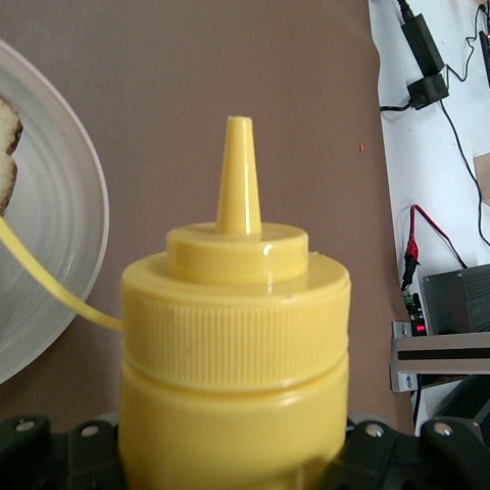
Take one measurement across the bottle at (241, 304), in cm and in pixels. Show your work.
Real size ≈ 5.3 cm
Edge pixels: (121, 302), (350, 307)
Size in the image = √((350 − 121)² + (307 − 302)²) = 229 px
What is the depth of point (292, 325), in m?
0.082
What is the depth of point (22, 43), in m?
0.239
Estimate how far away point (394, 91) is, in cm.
62.0
